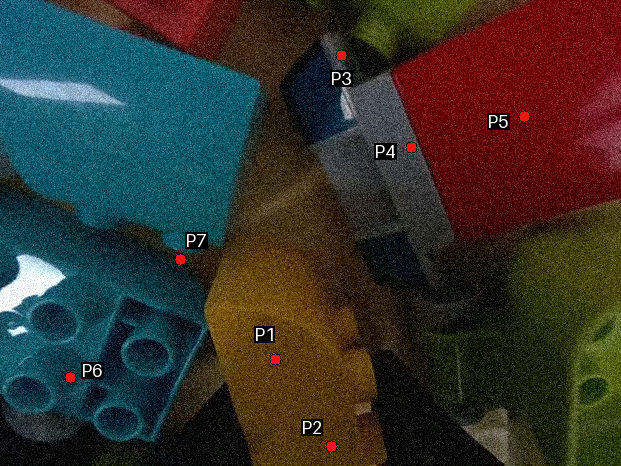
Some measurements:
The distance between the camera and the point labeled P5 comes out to 5.7cm.
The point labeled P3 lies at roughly 6.4cm from the camera.
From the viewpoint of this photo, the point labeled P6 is 7.0cm away.
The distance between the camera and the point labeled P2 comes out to 6.8cm.
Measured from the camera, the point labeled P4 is 6.4cm away.
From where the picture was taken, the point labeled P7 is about 8.7cm away.
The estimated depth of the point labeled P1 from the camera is 6.0cm.
